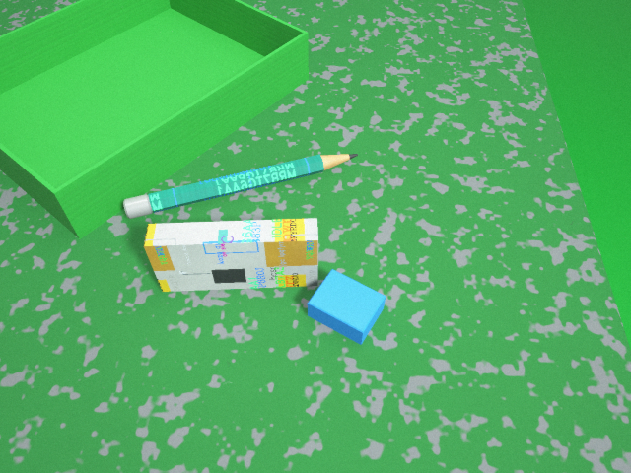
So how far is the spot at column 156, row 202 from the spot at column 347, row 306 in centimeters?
around 11.8 centimetres
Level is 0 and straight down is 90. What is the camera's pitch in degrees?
around 52°
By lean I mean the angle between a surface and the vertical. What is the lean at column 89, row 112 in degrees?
around 90°
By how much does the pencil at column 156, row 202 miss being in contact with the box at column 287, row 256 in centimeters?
around 3.7 centimetres
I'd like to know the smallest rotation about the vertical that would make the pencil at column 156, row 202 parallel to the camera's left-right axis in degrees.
around 19°
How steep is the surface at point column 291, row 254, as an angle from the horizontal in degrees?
around 90°
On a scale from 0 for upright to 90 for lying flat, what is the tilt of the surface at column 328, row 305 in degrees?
around 89°
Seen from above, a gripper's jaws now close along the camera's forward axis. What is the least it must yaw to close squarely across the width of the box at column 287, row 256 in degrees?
around 3°
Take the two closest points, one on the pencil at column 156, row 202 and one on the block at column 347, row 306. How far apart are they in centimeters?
around 6.9 centimetres
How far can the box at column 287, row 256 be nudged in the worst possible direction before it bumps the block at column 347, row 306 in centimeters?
around 0.4 centimetres
